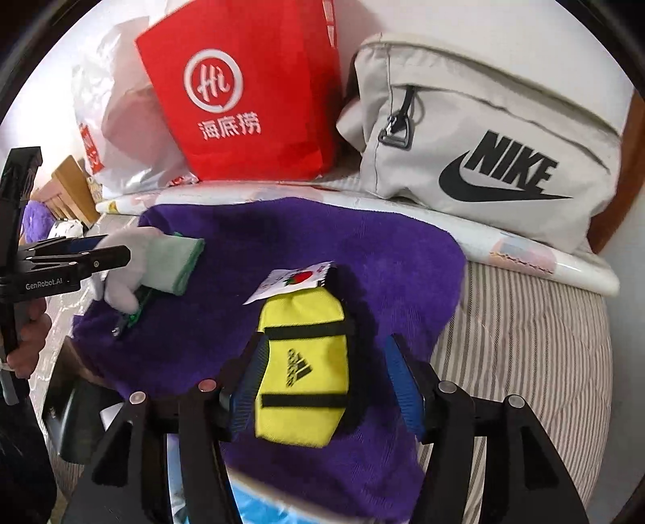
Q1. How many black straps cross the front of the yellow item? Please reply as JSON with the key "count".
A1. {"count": 2}

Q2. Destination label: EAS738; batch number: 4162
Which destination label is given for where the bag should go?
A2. The destination label given is EAS738.

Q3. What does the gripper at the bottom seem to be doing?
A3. Reaching for the yellow item

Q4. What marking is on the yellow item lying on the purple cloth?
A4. A black Adidas logo

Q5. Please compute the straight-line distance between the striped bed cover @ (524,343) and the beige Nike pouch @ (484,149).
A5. 17.6 cm

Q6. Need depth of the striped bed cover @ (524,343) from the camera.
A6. 16.8 cm

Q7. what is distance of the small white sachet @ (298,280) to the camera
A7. 17.3 cm

